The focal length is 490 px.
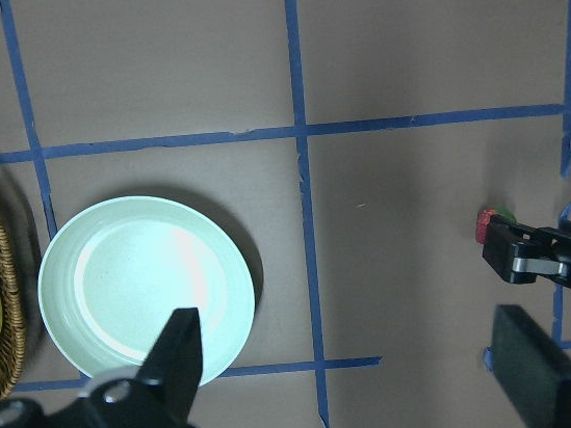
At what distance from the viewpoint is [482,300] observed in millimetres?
465

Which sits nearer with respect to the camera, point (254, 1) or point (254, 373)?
point (254, 1)

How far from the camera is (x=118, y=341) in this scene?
483 millimetres

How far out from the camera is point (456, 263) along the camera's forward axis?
45.6 cm

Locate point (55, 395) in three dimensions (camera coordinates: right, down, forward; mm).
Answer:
(-234, 185, 512)

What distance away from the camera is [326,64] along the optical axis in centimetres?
41.3

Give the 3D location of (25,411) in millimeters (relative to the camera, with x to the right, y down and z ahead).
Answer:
(-50, 38, 97)

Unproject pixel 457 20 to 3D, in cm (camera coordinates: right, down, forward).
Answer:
(14.4, -16.3, 39.8)

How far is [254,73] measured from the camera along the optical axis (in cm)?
41.7

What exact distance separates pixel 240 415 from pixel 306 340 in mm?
109

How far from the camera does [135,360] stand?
485mm

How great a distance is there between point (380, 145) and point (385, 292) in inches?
5.60

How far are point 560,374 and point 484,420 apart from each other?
0.458 m

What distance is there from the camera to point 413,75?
412 mm

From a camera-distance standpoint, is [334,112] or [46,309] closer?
[334,112]

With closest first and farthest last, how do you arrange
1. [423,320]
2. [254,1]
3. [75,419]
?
[75,419] → [254,1] → [423,320]

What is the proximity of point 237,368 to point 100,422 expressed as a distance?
0.419 m

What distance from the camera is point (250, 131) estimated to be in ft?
1.414

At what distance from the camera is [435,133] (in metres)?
0.424

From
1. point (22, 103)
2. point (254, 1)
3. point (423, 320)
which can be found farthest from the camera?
point (423, 320)

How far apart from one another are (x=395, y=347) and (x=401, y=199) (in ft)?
0.497

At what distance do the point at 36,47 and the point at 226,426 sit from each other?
15.89 inches
